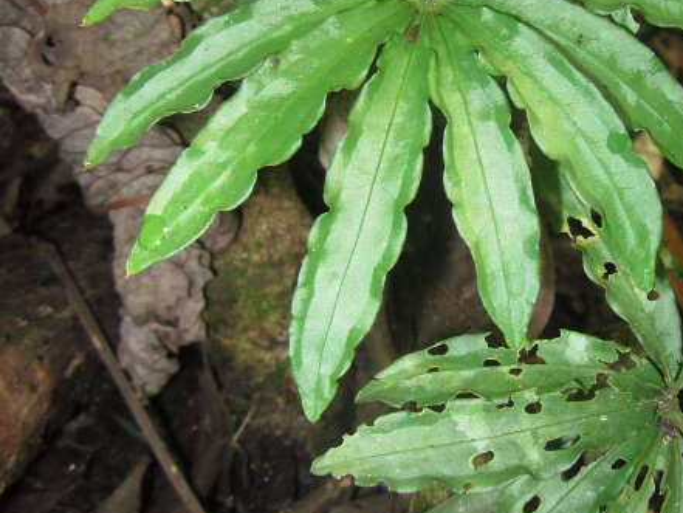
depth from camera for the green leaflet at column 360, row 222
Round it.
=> 34 centimetres
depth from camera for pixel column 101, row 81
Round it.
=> 49 centimetres
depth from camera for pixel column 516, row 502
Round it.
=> 41 centimetres
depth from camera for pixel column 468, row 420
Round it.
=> 41 centimetres
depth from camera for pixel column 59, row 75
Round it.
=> 48 centimetres
